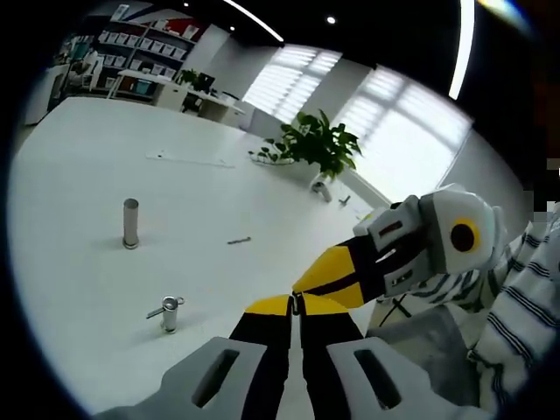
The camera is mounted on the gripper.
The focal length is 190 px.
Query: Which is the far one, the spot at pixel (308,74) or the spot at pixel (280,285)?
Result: the spot at pixel (308,74)
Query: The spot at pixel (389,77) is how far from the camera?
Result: 1974 mm
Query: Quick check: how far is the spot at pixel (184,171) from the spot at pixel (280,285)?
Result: 330 mm
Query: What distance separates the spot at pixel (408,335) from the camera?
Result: 236 mm
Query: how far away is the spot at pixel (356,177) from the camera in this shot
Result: 2403 mm
